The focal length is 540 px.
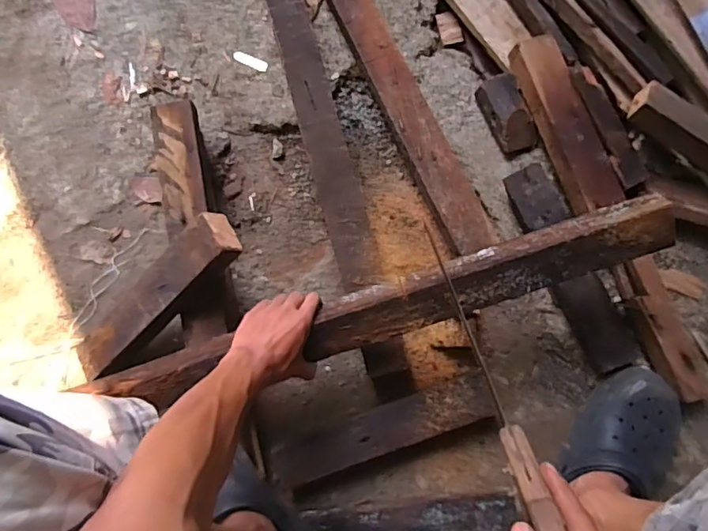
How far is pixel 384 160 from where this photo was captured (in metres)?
0.88

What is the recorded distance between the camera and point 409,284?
64.6cm

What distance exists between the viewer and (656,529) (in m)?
0.54

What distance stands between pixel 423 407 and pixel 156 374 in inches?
14.21

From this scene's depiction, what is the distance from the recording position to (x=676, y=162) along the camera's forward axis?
82.7 cm

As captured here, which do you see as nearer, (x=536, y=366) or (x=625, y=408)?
(x=625, y=408)

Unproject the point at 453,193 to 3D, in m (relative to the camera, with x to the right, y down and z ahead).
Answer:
(0.148, -0.107, 0.794)

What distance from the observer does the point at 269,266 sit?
862mm

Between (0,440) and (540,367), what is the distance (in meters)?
0.71

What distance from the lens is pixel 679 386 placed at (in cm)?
74.8

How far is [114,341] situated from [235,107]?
0.42 metres

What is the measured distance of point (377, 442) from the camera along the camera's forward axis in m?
0.75

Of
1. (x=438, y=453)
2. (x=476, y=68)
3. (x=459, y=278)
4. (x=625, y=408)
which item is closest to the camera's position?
(x=459, y=278)

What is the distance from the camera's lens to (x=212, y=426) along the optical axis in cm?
41.8

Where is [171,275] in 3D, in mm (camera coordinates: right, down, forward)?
(-239, 13, 698)

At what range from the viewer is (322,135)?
770 millimetres

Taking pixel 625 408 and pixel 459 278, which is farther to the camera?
pixel 625 408

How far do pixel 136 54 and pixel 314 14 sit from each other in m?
0.31

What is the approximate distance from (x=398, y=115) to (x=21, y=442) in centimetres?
66.0

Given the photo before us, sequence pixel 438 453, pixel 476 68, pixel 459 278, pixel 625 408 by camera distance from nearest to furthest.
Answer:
1. pixel 459 278
2. pixel 625 408
3. pixel 438 453
4. pixel 476 68

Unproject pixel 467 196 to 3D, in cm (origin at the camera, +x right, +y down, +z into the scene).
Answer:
(16.8, -10.3, 79.5)

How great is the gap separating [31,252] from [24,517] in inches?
26.67
